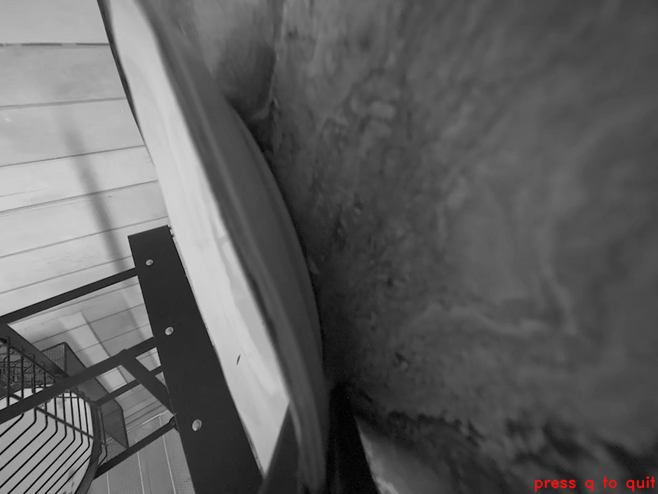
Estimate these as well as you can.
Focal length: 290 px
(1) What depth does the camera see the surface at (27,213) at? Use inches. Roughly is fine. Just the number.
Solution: 17
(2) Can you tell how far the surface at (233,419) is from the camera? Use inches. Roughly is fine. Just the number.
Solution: 11
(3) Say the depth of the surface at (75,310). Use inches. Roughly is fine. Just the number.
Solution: 23
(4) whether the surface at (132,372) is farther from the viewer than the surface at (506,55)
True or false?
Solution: true
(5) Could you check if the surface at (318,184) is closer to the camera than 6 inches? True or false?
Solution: true
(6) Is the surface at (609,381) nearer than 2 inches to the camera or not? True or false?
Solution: true
